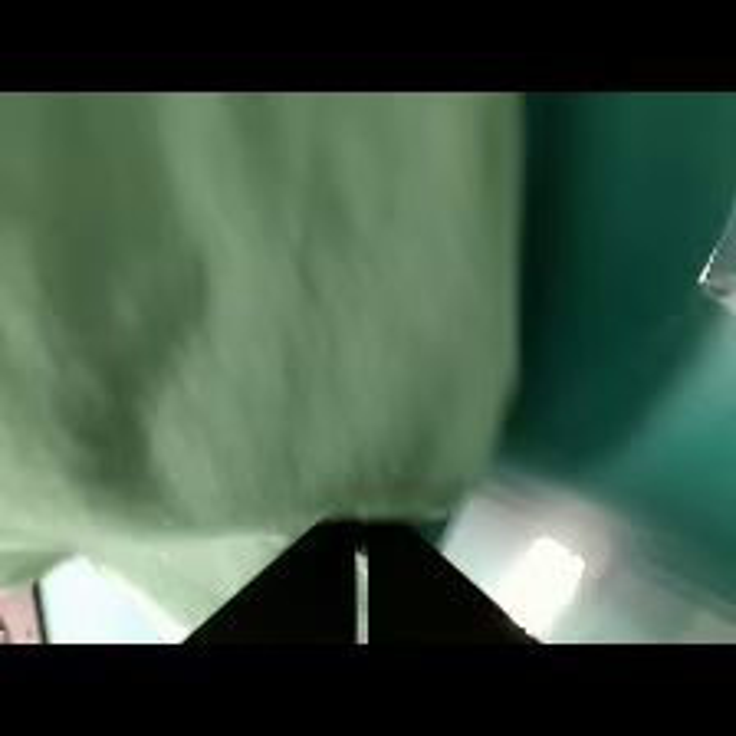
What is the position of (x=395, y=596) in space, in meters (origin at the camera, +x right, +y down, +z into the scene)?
(0.012, 0.030, 0.121)

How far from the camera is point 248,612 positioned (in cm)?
11.3

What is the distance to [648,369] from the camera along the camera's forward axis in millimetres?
98

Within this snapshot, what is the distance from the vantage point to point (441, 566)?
0.426ft

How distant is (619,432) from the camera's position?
105mm

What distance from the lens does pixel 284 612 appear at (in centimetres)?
11.1

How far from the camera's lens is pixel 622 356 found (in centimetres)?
10.0

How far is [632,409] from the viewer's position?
10.2 cm

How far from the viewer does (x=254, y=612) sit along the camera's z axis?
11.0 cm

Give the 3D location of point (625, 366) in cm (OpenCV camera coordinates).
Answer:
(4.1, -0.6, 10.0)

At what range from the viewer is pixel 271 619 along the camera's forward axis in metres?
0.11
